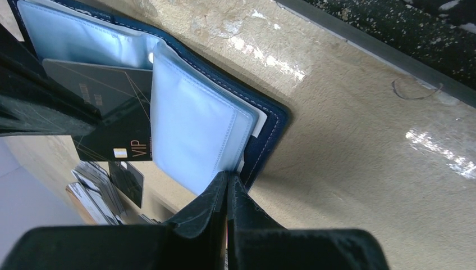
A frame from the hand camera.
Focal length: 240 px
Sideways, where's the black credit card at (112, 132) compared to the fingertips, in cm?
left 7.5
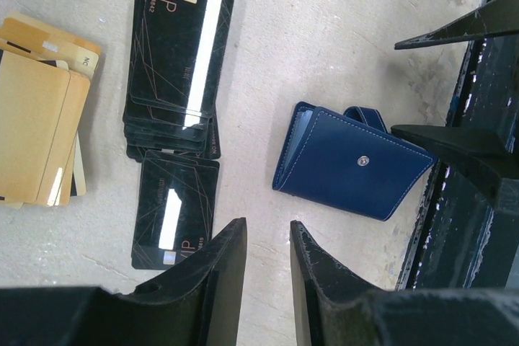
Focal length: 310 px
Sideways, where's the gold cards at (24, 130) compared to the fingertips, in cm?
left 15.0
